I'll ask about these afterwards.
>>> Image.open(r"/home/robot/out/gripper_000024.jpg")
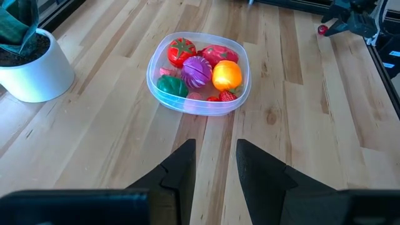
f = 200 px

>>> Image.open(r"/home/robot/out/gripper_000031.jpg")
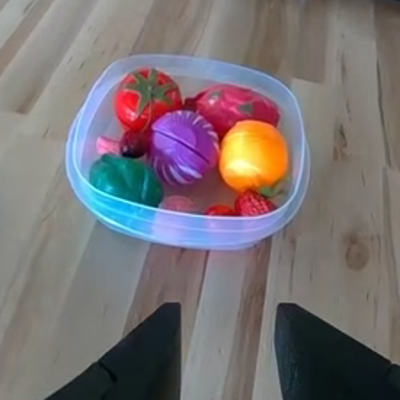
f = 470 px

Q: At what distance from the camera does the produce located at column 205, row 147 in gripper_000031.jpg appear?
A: 33.3 cm.
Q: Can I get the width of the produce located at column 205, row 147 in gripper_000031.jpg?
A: 4.9 cm.
